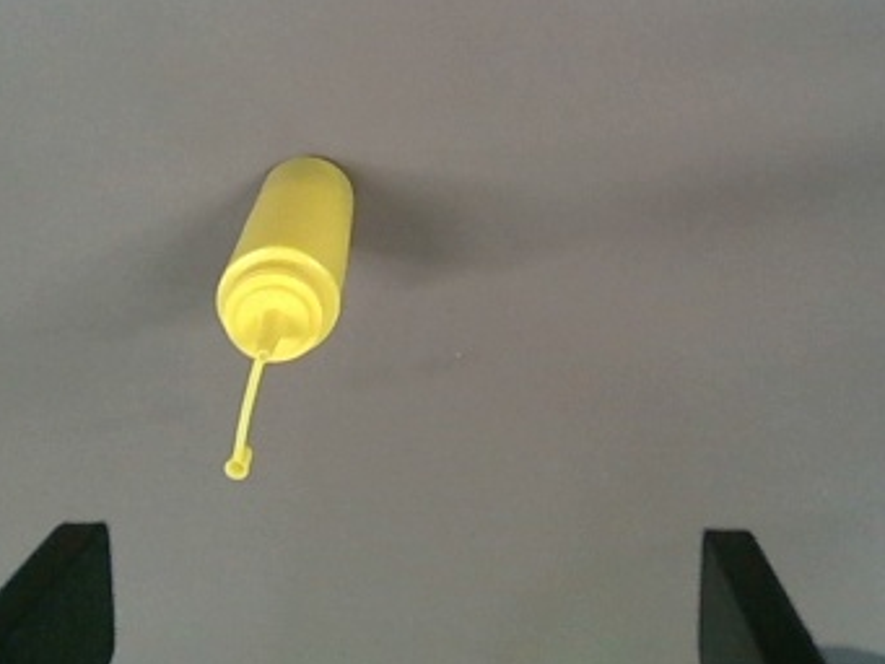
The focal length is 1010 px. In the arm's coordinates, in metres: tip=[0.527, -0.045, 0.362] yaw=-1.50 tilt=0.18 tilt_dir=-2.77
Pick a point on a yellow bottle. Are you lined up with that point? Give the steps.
Yellow bottle: at (281, 284)
Spot straight below the gripper: (413, 101)
Offset right in the picture ≈ -0.051 m
Offset up in the picture ≈ -0.038 m
Picture right, in the arm's axes = (cos(yaw), sin(yaw)) = (cos(-1.50), sin(-1.50)) = (0.071, -0.997)
Picture up, in the arm's axes = (-sin(yaw), cos(yaw)) = (0.997, 0.071)
Move = offset right · picture right + offset up · picture up = -0.051 · (0.071, -0.997) + (-0.038) · (0.997, 0.071) = (-0.042, 0.048) m
New position = tip + move = (0.527, -0.045) + (-0.042, 0.048) = (0.485, 0.003) m
Length of the move = √((-0.042)² + 0.048²) = 0.064 m
Lined up (within 0.02 m)? 0.064 ≥ 0.02, so no
